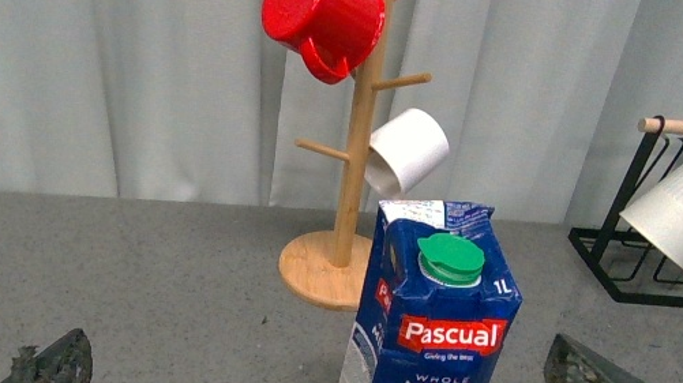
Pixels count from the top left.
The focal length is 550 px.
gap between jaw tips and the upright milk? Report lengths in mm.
Close to 196 mm.

